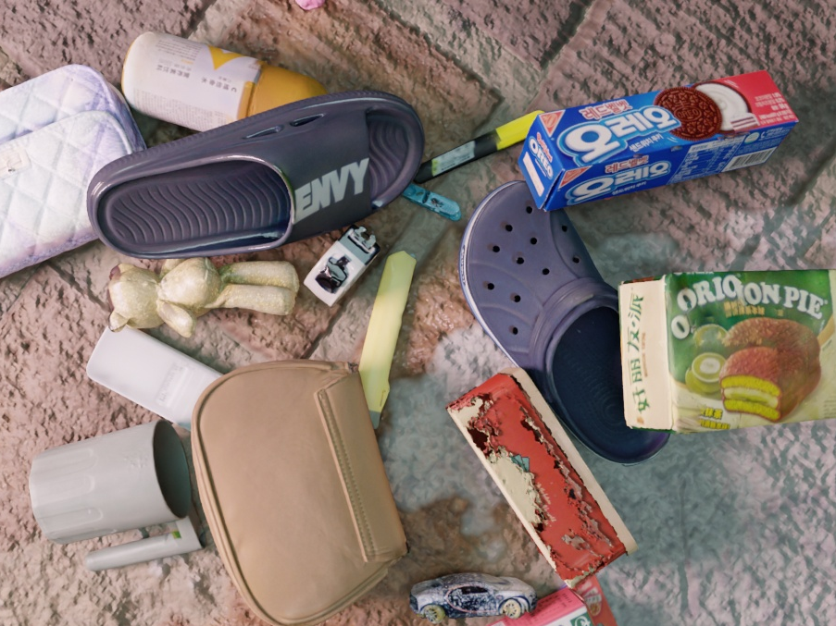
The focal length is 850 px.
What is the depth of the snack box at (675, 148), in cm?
66.2
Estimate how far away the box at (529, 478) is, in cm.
67.6
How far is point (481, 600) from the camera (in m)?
0.682
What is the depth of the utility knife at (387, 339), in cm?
71.6
